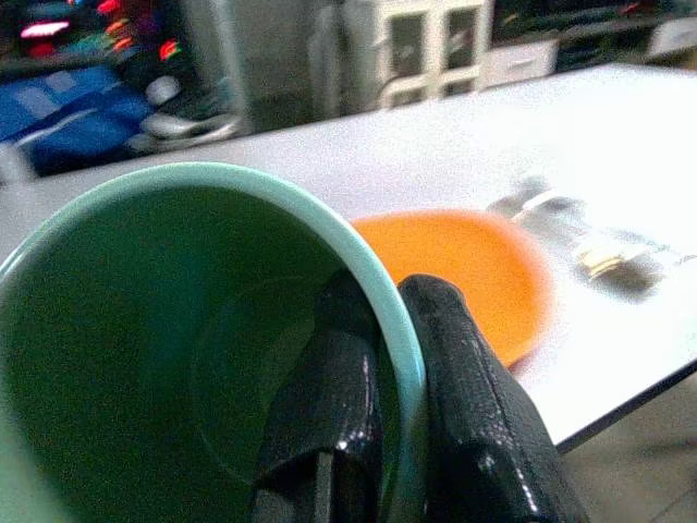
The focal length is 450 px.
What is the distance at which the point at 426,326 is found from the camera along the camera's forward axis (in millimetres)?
71

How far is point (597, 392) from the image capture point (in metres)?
0.254

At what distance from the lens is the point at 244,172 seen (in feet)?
0.248

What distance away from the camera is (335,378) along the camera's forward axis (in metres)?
0.061

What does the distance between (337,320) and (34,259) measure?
0.193 ft

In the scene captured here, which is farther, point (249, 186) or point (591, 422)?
point (591, 422)

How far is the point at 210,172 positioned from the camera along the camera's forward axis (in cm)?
7.6

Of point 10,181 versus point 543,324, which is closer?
point 543,324

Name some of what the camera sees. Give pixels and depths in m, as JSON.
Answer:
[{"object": "pale green mug", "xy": [164, 327], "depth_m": 0.123}]

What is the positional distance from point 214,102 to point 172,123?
0.135 meters

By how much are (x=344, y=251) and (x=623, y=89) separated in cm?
99.8

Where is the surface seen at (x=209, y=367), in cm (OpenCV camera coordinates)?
(-4.3, 3.1, 13.4)

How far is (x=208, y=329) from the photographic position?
134 mm

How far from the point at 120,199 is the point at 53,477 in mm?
60

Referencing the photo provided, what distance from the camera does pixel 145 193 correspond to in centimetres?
7.9

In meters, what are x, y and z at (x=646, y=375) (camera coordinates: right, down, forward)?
(0.174, 0.066, 0.262)

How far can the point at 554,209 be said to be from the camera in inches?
17.49

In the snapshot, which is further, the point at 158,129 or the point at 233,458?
the point at 158,129
